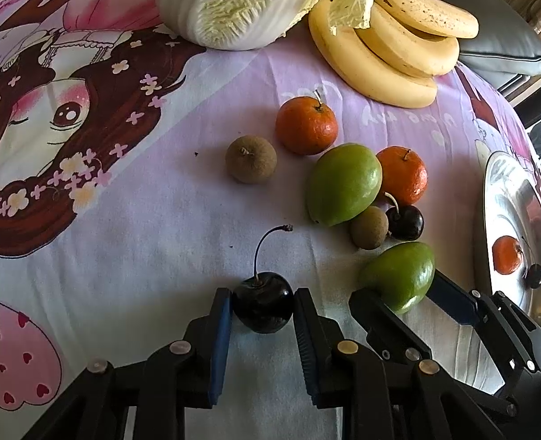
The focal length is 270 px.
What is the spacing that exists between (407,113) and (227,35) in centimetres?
17.2

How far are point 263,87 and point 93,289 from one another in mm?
163

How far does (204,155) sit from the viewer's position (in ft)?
0.487

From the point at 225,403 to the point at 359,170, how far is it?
5.43 inches

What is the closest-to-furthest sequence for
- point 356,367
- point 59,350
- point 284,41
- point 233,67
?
point 356,367
point 59,350
point 233,67
point 284,41

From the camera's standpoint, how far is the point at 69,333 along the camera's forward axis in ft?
0.328

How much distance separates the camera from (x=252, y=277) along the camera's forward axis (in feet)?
0.411

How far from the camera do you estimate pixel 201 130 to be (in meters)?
0.152

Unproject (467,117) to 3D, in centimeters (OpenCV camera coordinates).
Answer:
(25.3, -13.2, 26.6)

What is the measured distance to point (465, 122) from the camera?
0.257 m

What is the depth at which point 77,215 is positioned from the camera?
11.8 centimetres

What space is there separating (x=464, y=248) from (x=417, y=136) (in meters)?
0.105

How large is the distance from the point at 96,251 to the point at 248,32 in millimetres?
163

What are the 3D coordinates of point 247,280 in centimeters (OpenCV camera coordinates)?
(-1.1, 2.8, 12.4)

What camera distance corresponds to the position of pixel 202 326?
92 millimetres

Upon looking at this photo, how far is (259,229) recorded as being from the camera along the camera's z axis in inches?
5.72

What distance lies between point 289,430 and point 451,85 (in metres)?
0.413

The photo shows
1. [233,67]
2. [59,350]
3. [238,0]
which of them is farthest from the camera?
[233,67]

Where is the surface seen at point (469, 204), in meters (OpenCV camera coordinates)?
(0.188, -0.016, 0.208)

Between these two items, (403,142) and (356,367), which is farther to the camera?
(403,142)

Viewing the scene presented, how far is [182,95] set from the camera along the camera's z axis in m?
0.155

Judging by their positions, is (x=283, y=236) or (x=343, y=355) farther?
(x=283, y=236)

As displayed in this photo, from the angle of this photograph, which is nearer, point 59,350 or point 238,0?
point 59,350
